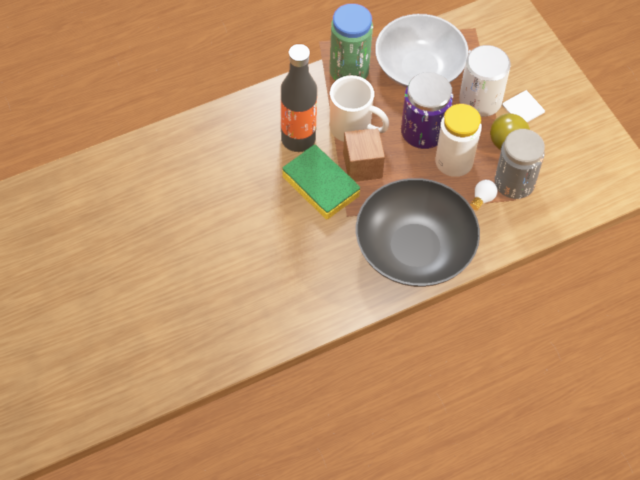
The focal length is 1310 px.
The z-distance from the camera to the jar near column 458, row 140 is 211 centimeters.
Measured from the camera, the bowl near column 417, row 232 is 214 centimeters away.
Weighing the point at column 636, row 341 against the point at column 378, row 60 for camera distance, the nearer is the point at column 378, row 60.
